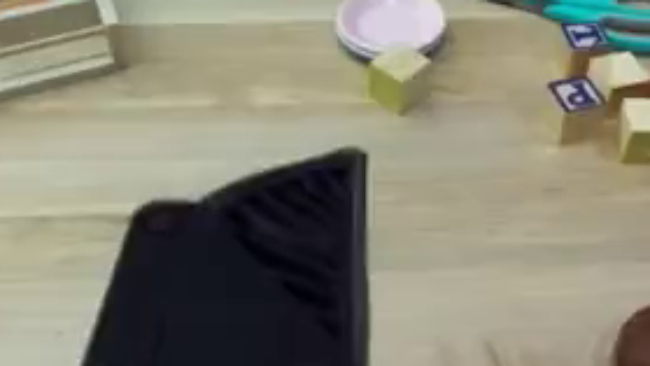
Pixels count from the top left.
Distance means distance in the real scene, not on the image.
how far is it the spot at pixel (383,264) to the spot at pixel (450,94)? 15.0 centimetres.
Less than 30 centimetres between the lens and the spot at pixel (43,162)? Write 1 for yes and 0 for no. 0
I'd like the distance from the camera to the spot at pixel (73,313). 47.4 centimetres.
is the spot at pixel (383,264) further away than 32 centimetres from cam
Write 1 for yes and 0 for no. 1
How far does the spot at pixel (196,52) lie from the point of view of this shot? 61.4 centimetres.
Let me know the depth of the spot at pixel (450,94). 57.8 centimetres.
